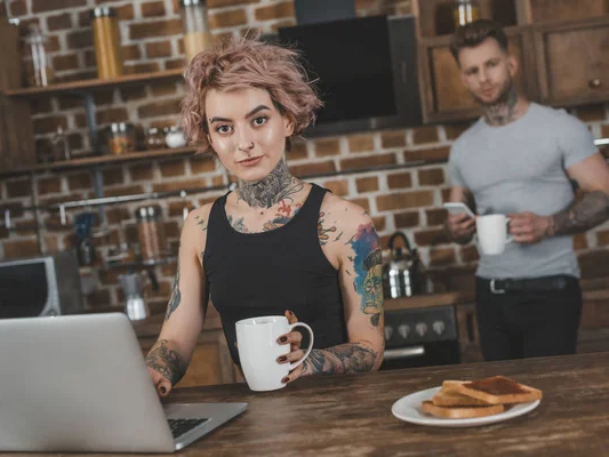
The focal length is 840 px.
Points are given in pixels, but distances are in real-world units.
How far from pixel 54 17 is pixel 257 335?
106 inches

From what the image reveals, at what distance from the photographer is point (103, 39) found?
338 cm

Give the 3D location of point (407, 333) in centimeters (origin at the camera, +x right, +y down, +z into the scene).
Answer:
(36, 37, 296)

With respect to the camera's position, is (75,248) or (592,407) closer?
(592,407)

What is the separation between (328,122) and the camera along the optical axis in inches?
133

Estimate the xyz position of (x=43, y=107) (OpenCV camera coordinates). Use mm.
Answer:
(-1131, -523, 3645)

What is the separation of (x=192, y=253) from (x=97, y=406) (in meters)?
0.72

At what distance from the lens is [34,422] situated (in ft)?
3.88

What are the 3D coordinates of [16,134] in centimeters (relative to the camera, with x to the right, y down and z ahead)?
(-120, -39, 349)

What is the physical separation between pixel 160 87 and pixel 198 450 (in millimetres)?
2656

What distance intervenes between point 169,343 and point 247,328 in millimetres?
406

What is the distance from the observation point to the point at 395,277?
9.96ft

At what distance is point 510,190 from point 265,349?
1.44 meters

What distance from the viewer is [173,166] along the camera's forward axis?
3.60 meters

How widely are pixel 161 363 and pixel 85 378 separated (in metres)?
0.48

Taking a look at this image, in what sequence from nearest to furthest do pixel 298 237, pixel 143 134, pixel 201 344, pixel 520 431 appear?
pixel 520 431 < pixel 298 237 < pixel 201 344 < pixel 143 134

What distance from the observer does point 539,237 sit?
2.44 metres

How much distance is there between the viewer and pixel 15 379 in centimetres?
116

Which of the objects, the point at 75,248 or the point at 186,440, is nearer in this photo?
the point at 186,440

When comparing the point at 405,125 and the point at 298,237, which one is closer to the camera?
the point at 298,237

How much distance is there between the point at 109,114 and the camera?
3612mm

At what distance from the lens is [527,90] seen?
3158 millimetres

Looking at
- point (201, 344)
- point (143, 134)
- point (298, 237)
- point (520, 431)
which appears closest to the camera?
point (520, 431)
